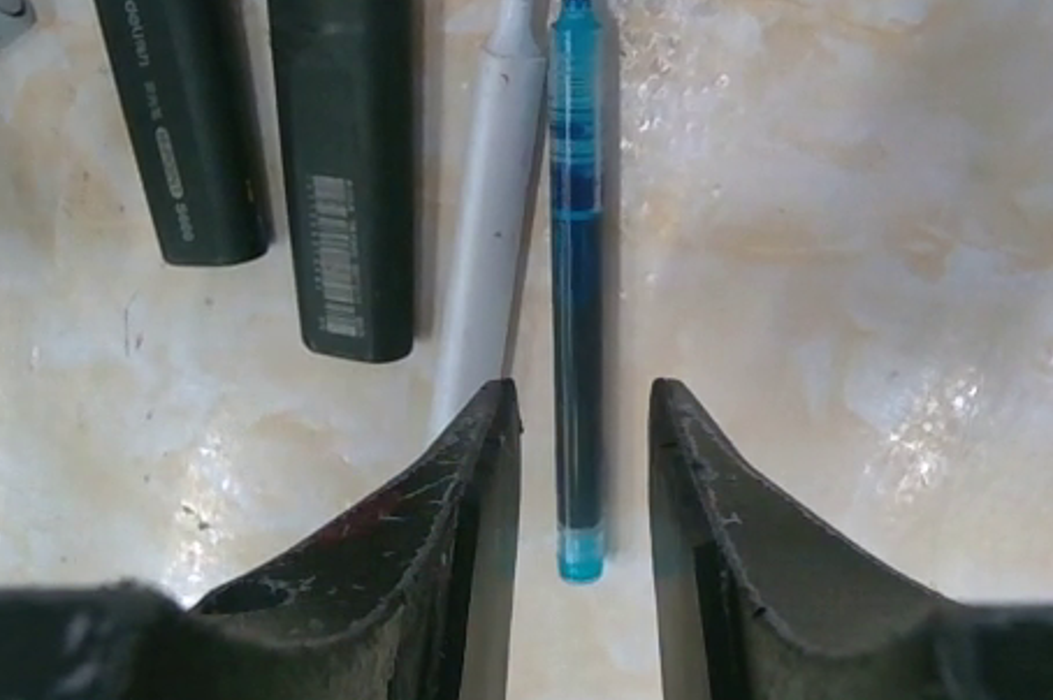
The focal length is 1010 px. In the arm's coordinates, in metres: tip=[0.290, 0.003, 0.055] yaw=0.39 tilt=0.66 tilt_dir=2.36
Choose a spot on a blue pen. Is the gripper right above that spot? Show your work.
Blue pen: at (574, 31)
Going straight down, the gripper lands at: (656, 310)
Error right in the picture ≈ -0.013 m
Error up in the picture ≈ 0.052 m
Picture right, in the arm's axes = (cos(yaw), sin(yaw)) = (cos(0.39), sin(0.39)) = (0.925, 0.380)
Picture up, in the arm's axes = (-sin(yaw), cos(yaw)) = (-0.380, 0.925)
Move = error right · picture right + error up · picture up = -0.013 · (0.925, 0.380) + 0.052 · (-0.380, 0.925) = (-0.032, 0.043) m
New position = tip + move = (0.290, 0.003) + (-0.032, 0.043) = (0.258, 0.046) m
Distance to move = √((-0.032)² + 0.043²) = 0.054 m
Lined up (within 0.02 m)? 0.054 ≥ 0.02, so no
